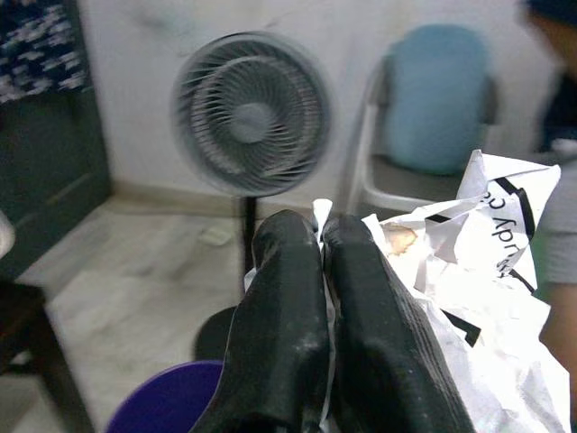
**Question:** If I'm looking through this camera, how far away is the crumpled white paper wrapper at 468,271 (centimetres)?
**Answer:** ~11 centimetres

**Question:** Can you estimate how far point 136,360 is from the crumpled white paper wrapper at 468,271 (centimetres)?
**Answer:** ~99 centimetres

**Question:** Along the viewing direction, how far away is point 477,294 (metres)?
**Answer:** ~0.10 metres

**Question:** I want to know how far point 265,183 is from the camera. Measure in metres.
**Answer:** ~0.62 metres

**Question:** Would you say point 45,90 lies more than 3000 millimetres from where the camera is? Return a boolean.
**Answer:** false

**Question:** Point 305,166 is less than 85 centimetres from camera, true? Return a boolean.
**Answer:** true

